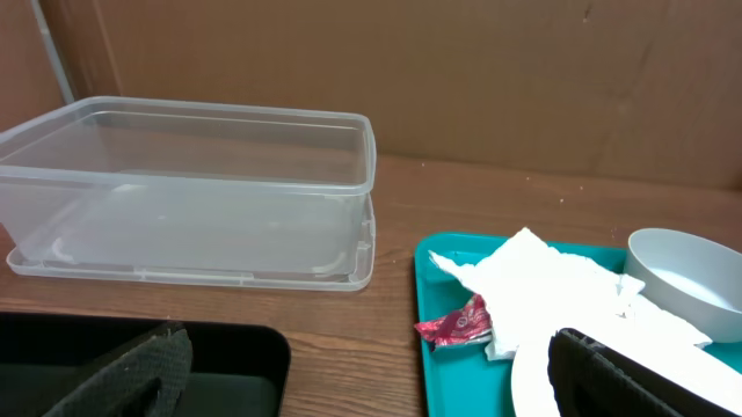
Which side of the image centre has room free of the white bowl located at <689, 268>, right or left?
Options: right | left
left
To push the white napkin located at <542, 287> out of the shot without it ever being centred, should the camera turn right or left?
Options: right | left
left
